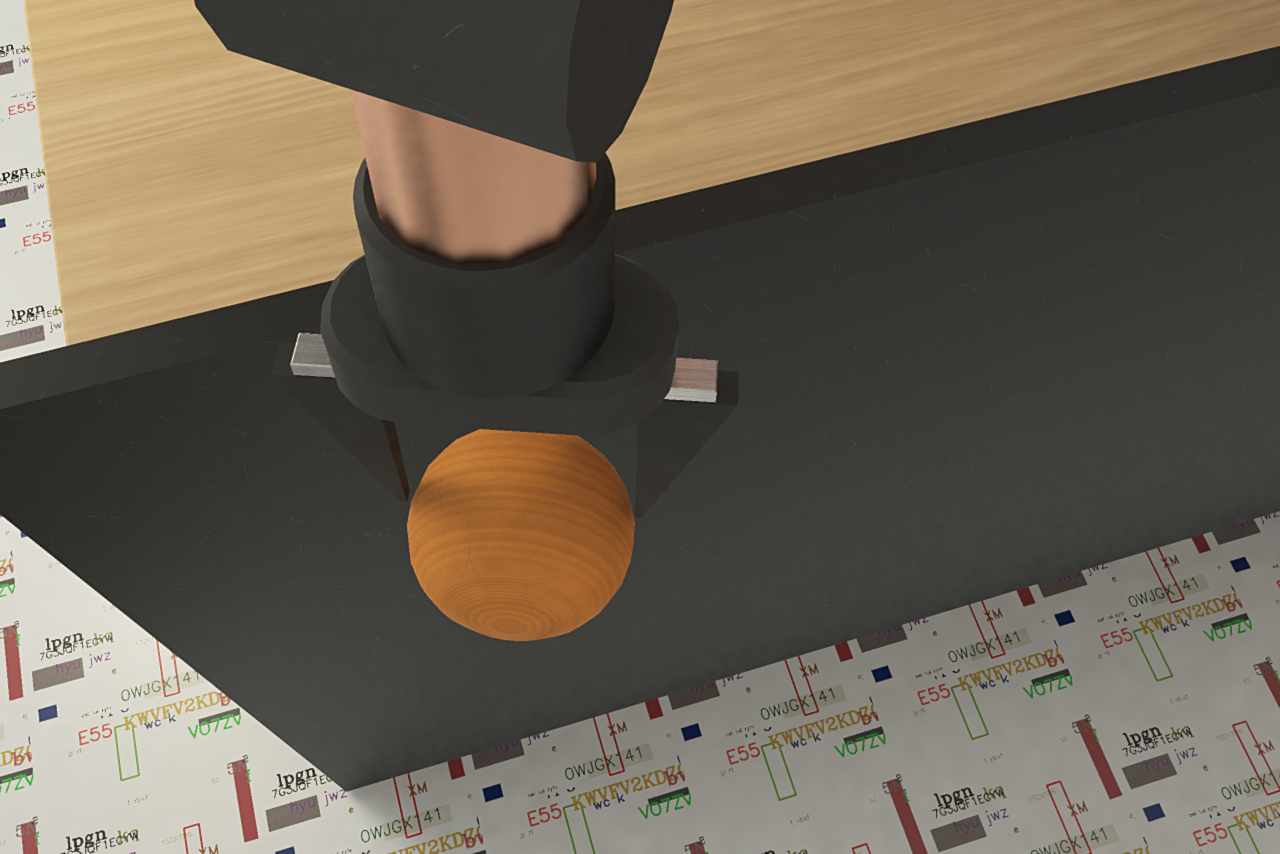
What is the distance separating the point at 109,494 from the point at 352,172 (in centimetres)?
24.1

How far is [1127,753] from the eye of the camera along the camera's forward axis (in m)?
1.200

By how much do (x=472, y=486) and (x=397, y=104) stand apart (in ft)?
0.602

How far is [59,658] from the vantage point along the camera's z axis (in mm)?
1233

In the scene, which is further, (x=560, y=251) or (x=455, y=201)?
(x=560, y=251)

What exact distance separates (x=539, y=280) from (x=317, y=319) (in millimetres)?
206

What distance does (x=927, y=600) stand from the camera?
3.906 feet

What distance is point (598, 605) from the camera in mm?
445

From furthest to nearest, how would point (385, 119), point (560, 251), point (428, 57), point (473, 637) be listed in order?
point (473, 637), point (560, 251), point (385, 119), point (428, 57)

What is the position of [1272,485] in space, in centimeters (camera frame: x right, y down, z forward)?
(59.9, 5.5, 119.2)

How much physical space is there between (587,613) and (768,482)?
35.0 centimetres

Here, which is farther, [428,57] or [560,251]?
[560,251]

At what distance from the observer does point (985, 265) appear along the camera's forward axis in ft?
1.971

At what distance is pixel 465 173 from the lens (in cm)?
27.5

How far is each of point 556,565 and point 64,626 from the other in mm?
998

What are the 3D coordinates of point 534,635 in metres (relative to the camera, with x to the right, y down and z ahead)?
(-0.037, 0.074, 0.446)

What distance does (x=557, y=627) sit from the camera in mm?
441

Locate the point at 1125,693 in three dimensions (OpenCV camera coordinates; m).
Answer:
(0.472, 0.259, 1.224)

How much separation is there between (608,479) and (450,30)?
233 mm

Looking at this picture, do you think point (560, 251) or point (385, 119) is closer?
point (385, 119)

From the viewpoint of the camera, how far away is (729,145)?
0.710 m

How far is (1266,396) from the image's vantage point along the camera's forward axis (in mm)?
929

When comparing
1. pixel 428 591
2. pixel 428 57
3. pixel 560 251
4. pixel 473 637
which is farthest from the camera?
pixel 473 637
